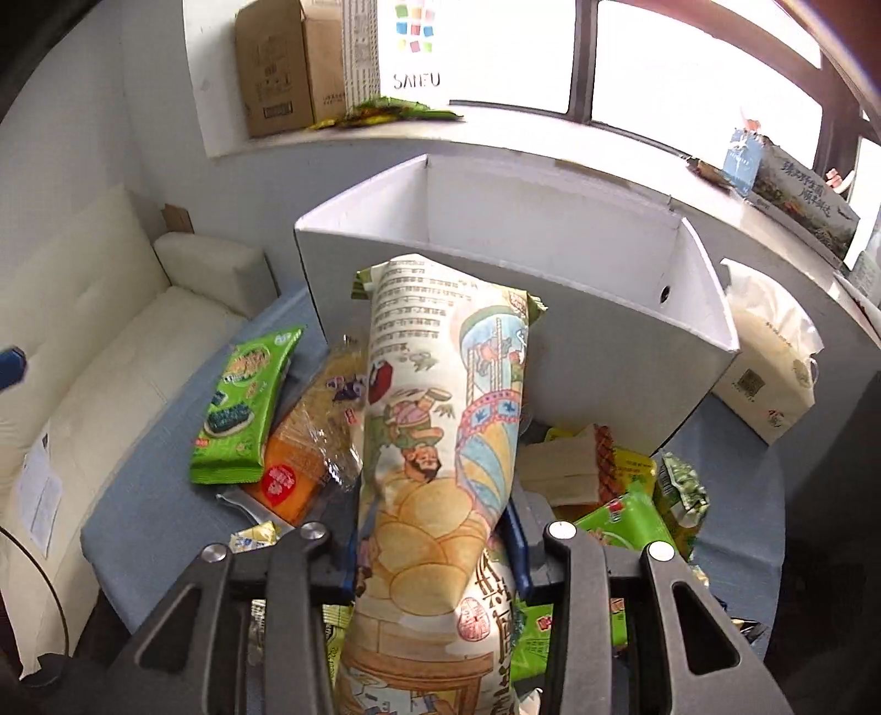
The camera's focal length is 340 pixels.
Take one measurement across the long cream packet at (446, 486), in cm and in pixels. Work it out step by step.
Real span ≈ 3.8 cm
Edges: (361, 484), (511, 488)
Span in pixels = √((511 - 361)² + (488 - 484)²) = 150 px
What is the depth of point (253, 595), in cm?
6.0
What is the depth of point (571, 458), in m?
0.187
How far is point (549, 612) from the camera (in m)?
0.130
